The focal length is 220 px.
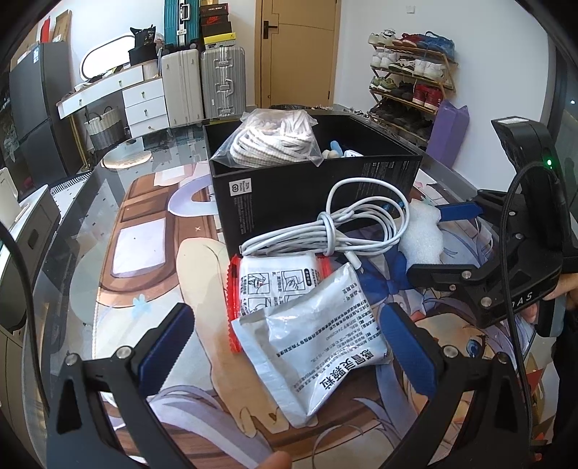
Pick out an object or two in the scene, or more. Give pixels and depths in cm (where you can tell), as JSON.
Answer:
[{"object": "door", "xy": [296, 51], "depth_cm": 167.2}, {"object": "silver packet", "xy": [318, 343], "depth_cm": 10.4}, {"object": "red-edged white packet", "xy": [275, 280], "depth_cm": 12.8}, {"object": "coiled white cable", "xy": [347, 231]}, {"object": "white dresser", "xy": [137, 97], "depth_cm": 114.8}, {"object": "shoe rack", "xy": [408, 79], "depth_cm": 114.6}]

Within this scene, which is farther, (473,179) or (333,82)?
(333,82)

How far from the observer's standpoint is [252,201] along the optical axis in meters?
0.13

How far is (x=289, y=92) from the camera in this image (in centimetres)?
201.9

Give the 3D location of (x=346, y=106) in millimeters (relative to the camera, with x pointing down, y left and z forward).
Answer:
(-1469, -654, 2071)

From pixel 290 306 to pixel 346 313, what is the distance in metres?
0.03

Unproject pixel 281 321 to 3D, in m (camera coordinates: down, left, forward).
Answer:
(0.041, 0.003, 0.105)

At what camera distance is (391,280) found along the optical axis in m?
0.16

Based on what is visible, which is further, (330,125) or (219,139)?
(330,125)

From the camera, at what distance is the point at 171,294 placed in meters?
0.14

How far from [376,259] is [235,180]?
127 mm

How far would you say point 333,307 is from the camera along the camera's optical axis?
11.3 centimetres

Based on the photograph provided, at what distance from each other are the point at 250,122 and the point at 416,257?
16.1cm

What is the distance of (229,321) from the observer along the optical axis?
0.389 ft

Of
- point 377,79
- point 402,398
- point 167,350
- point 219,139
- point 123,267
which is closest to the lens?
point 167,350

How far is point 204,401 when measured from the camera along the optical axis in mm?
93

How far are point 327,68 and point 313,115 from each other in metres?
2.48

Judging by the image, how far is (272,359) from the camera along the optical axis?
0.09m
